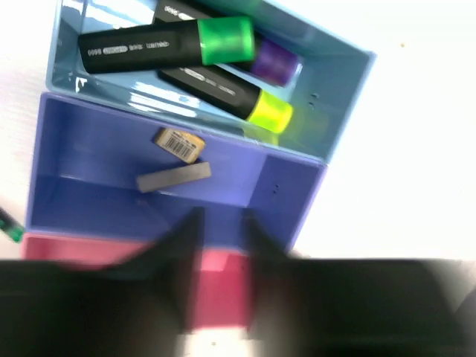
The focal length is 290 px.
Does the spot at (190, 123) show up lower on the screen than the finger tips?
No.
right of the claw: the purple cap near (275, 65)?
Yes
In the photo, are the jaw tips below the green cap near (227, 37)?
Yes.
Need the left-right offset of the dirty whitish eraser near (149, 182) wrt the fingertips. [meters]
My estimate is 0.060 m left.
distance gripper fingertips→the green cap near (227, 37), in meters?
Around 0.110 m, I'd say.
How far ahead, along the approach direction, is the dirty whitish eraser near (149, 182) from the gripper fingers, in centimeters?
Roughly 6.3 cm ahead of the tips.
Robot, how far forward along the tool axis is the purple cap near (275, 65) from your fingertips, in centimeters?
It's 12.1 cm.
